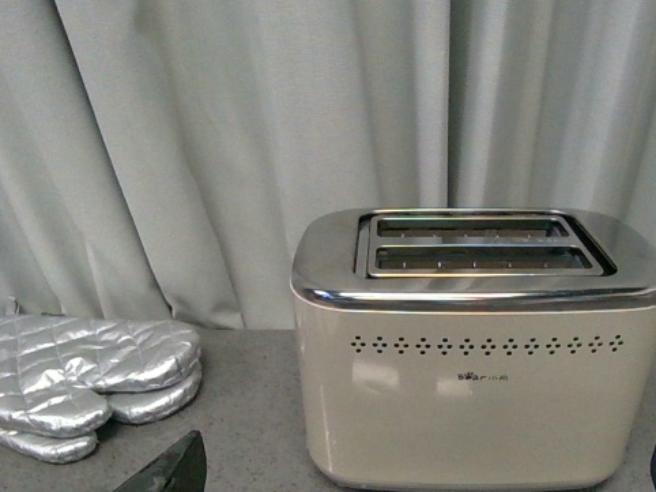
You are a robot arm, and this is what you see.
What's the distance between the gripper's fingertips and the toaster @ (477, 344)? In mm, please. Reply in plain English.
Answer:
242 mm.
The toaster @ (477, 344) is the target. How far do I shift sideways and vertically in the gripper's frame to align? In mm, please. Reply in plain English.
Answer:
Go 55 mm to the right and 109 mm down.
